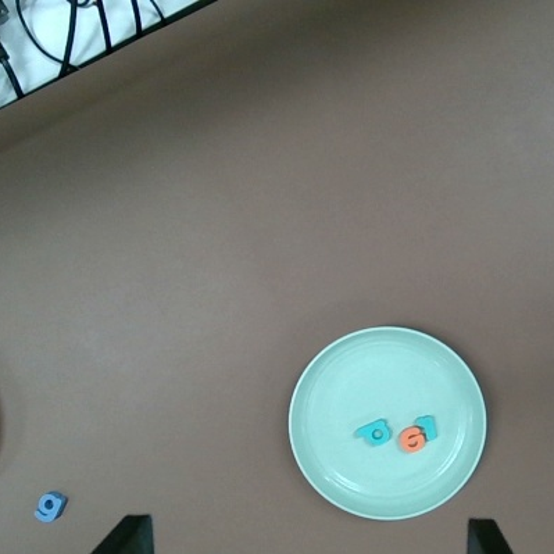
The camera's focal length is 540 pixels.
the blue plate, width
(A) 8 inches (B) 13 inches
Answer: A
